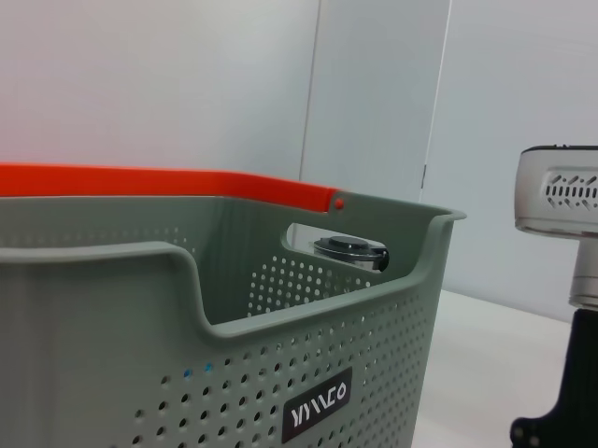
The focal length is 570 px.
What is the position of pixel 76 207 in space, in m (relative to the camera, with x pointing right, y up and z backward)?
(-0.166, 0.016, -0.437)

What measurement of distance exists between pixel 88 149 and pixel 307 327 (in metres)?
0.291

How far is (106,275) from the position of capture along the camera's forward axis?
0.182 m

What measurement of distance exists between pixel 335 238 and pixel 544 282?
415mm

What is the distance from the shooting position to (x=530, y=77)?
2.914ft

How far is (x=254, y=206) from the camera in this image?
541mm

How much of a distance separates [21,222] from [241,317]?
0.734 ft

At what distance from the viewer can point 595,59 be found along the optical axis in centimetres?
82.8

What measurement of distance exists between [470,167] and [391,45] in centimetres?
26.0

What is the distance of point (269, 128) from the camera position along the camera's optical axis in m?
0.646

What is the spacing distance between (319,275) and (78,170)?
219 millimetres

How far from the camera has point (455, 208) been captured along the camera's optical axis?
0.975 meters

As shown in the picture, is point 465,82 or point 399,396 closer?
point 399,396

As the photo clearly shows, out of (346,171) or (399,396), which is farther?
(346,171)

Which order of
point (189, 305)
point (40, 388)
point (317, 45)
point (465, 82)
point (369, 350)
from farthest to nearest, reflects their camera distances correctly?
point (465, 82) > point (317, 45) > point (369, 350) > point (189, 305) > point (40, 388)

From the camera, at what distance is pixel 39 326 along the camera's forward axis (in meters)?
0.172

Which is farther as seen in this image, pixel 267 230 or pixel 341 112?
pixel 341 112

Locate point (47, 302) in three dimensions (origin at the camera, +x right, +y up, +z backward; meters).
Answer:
(-0.073, -0.022, -0.171)

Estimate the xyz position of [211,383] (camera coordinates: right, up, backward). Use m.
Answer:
(-0.033, -0.063, -0.230)

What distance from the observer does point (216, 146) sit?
58.6 cm

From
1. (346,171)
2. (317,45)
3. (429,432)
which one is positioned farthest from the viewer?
(346,171)

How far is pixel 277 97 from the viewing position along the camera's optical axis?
2.127 feet

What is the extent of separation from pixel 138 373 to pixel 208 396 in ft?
0.128
